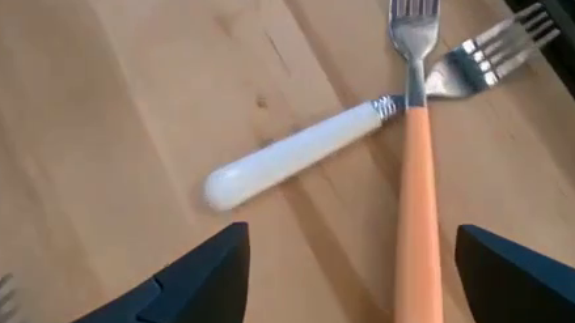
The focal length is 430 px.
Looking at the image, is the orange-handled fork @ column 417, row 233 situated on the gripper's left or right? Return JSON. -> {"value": "right"}
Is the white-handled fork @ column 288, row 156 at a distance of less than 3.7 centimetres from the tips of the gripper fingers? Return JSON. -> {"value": false}
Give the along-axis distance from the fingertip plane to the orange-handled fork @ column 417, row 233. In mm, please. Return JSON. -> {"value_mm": 58}
